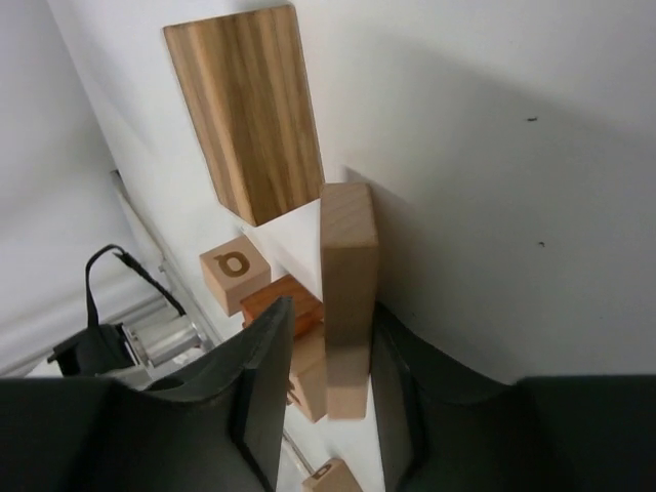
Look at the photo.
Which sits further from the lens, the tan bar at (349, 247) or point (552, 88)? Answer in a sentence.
The farther one is the tan bar at (349, 247).
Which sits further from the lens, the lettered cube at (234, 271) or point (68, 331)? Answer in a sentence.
The farther one is point (68, 331).
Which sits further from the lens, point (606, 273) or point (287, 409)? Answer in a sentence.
The farther one is point (287, 409).
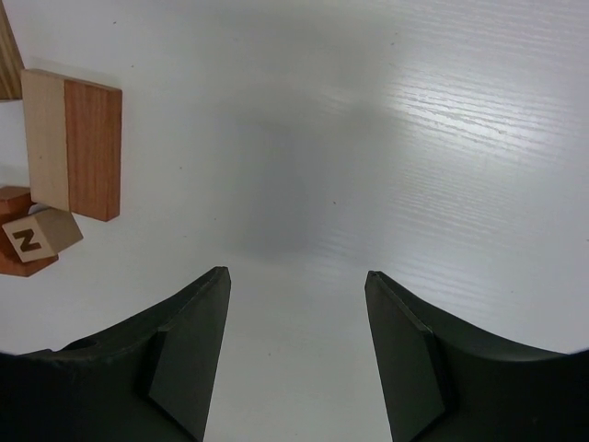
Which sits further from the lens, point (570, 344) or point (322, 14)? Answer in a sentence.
The farther one is point (570, 344).
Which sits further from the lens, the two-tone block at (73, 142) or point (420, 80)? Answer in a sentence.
The farther one is the two-tone block at (73, 142).
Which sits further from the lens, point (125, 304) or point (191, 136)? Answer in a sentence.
The farther one is point (125, 304).
